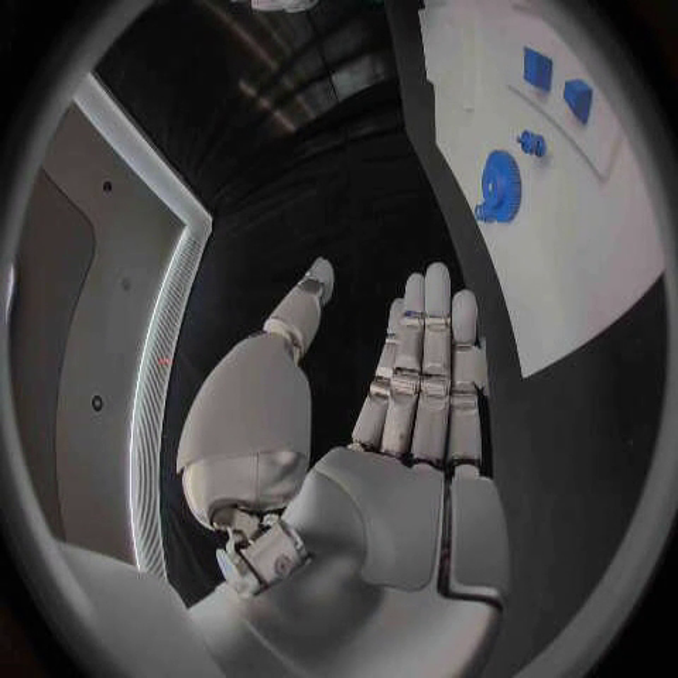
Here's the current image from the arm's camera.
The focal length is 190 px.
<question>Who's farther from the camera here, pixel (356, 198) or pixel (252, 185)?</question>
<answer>pixel (252, 185)</answer>
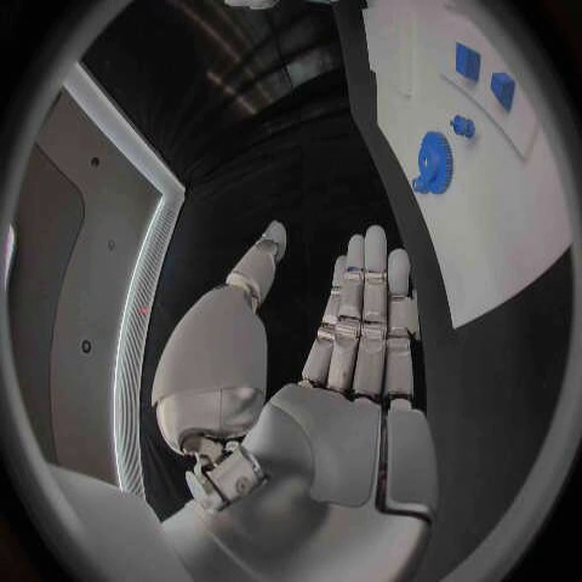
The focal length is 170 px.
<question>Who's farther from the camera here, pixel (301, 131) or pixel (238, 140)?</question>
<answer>pixel (238, 140)</answer>
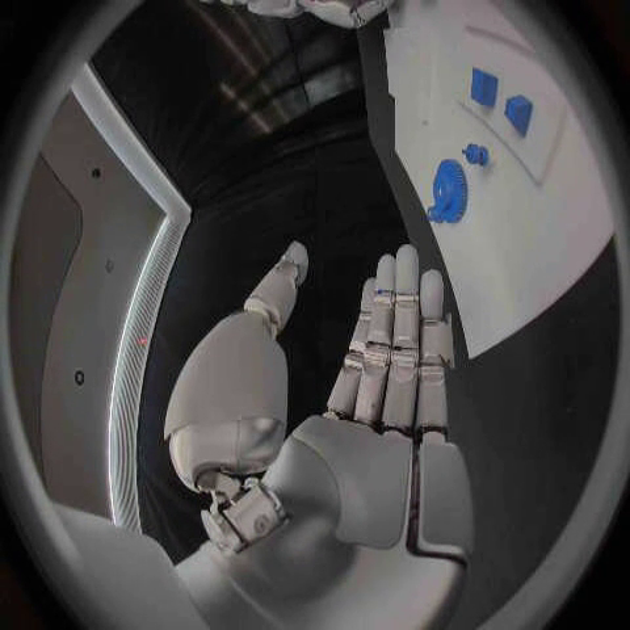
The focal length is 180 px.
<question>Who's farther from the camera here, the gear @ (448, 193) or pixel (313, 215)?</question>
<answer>pixel (313, 215)</answer>
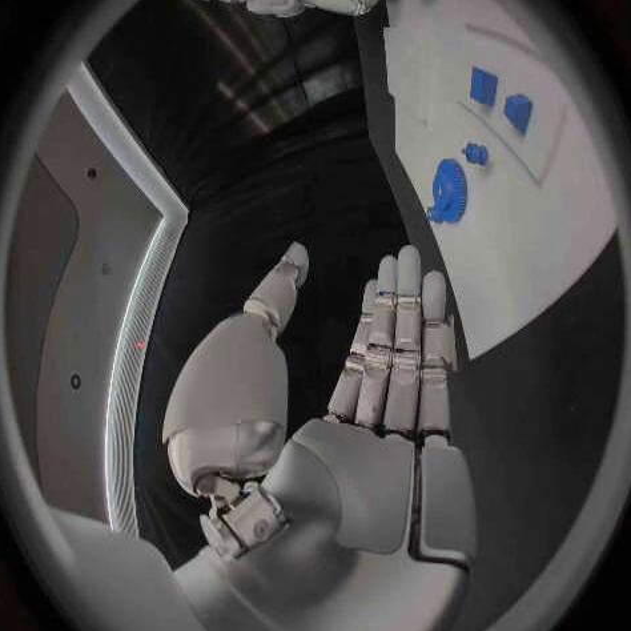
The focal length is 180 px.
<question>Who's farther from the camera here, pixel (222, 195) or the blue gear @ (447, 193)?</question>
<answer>pixel (222, 195)</answer>
